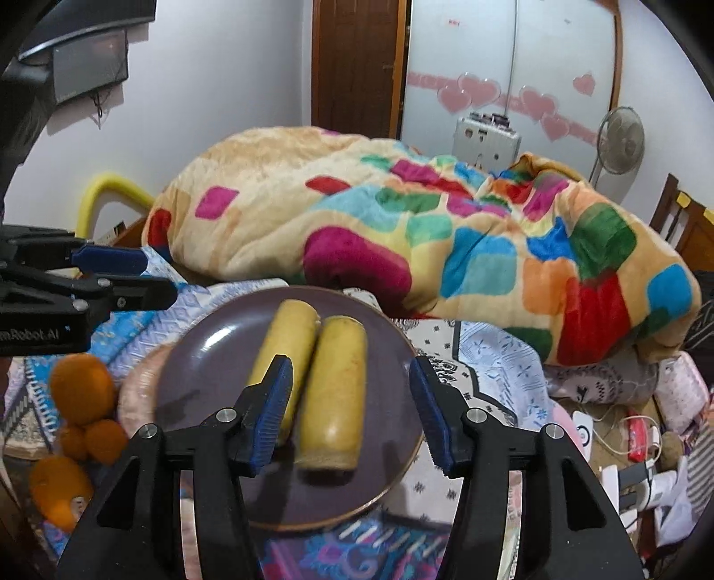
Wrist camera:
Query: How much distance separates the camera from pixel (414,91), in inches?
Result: About 56.1 in.
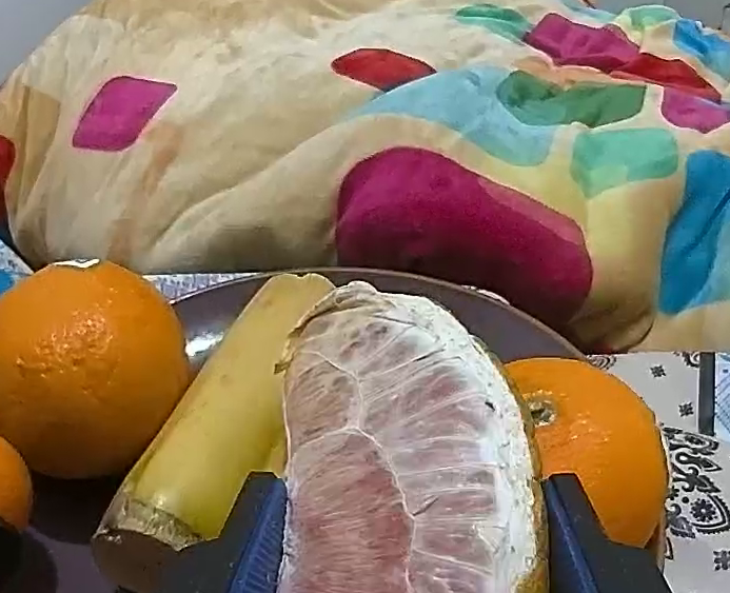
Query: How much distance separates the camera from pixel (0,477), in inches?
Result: About 5.2 in.
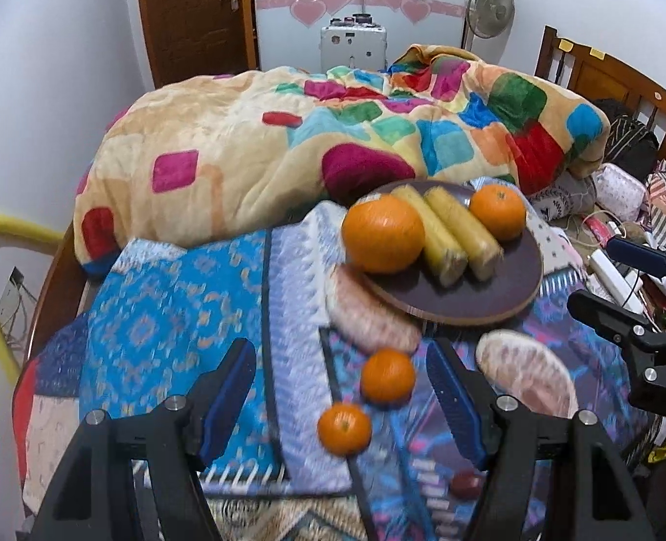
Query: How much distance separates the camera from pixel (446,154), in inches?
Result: About 20.3 in.
